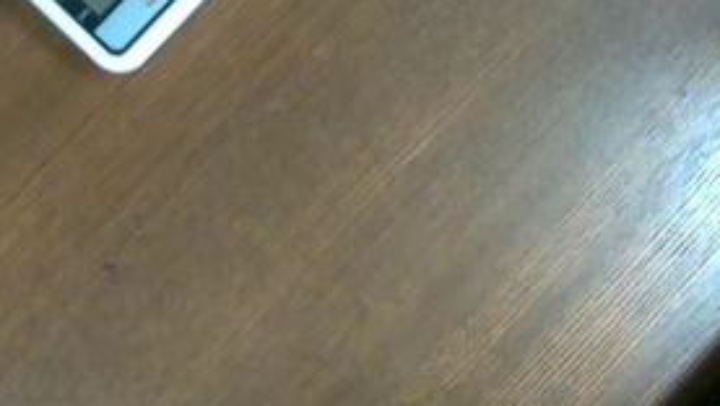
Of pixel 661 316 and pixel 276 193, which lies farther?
pixel 661 316

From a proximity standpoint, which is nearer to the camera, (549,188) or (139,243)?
(139,243)

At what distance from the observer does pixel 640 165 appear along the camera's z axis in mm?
371

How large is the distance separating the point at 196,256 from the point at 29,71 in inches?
3.97

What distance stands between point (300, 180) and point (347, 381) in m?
0.084

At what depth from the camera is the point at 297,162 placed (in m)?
0.345

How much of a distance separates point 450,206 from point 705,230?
0.354 feet

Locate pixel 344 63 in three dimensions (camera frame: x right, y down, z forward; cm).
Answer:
(-0.7, -5.7, 34.8)

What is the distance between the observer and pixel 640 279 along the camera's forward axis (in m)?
0.371

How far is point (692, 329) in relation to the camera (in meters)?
0.376

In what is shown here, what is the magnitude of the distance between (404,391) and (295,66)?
5.51 inches

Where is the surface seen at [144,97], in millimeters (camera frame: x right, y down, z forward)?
(-88, -43, 333)

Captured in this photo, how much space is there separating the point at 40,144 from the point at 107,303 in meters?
0.070

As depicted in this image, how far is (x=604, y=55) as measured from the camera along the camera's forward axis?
1.205 ft

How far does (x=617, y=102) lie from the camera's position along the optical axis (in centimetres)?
36.8

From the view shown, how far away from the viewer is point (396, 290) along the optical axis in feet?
1.158

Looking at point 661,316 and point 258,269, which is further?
point 661,316

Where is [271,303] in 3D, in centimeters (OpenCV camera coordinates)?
(-3.7, 4.1, 34.4)

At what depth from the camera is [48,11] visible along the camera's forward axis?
1.012 feet

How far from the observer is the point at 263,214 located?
0.343 meters

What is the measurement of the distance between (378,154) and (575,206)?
3.34 inches
